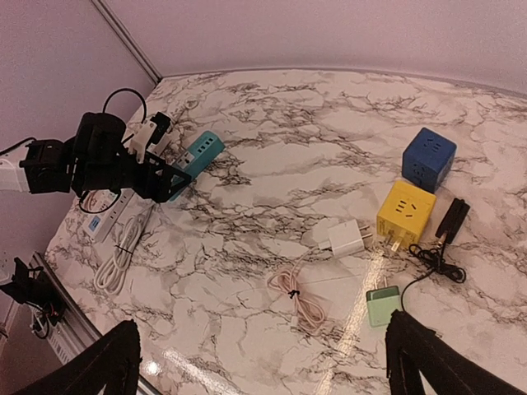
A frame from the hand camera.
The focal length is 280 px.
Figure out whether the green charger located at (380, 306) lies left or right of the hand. right
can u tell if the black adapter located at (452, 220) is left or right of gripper right
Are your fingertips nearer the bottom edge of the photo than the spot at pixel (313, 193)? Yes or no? yes
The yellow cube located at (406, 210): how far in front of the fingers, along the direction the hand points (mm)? 205 mm
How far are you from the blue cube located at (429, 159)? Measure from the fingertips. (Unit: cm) 33.8 cm
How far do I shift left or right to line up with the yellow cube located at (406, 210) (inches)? 7.0 in right
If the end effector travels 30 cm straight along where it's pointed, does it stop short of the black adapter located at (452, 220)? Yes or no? no
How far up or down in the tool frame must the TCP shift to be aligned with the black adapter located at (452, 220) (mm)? 70 mm down
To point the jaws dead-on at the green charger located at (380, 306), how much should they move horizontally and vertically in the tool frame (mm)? 144 mm right / 157 mm down
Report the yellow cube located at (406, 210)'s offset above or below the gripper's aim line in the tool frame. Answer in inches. 2.5 in down
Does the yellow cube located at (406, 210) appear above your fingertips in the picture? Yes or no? yes
